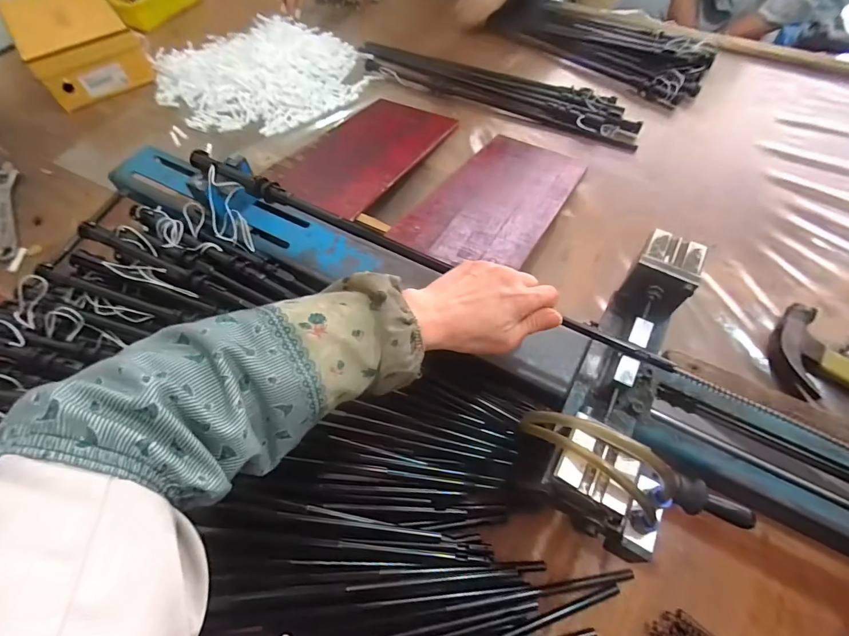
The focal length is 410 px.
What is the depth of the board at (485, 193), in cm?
58.9
